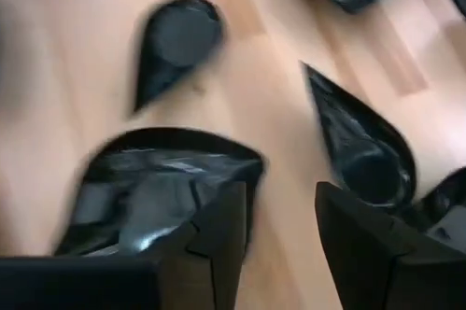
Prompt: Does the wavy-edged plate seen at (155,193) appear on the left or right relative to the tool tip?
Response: left

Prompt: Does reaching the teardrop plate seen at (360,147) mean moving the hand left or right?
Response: right

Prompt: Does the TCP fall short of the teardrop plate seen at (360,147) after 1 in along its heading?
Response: yes

